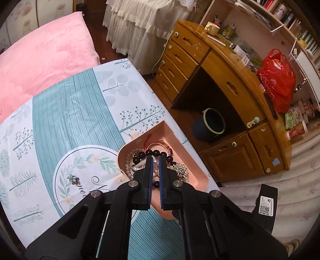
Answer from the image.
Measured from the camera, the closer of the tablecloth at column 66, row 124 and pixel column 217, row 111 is the tablecloth at column 66, row 124.
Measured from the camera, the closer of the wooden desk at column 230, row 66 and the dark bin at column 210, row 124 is the wooden desk.
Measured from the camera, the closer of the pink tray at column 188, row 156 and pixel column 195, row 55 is the pink tray at column 188, row 156.
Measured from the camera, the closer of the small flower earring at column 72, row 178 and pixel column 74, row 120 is the small flower earring at column 72, row 178.
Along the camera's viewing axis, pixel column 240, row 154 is 68 cm out.
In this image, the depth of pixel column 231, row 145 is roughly 73 cm.
